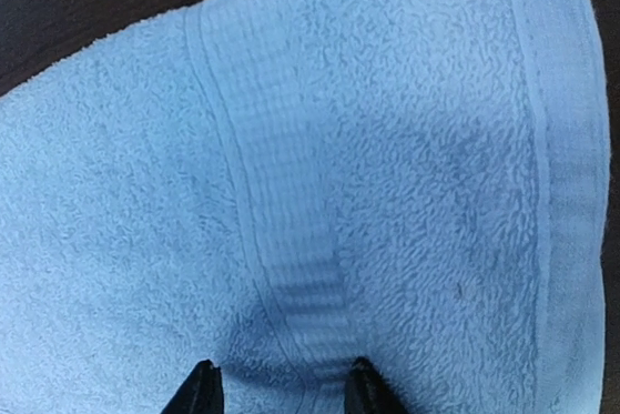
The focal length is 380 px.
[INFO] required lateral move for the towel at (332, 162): Right
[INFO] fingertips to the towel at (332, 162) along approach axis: 18 millimeters
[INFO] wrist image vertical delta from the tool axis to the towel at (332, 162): 55 millimeters up
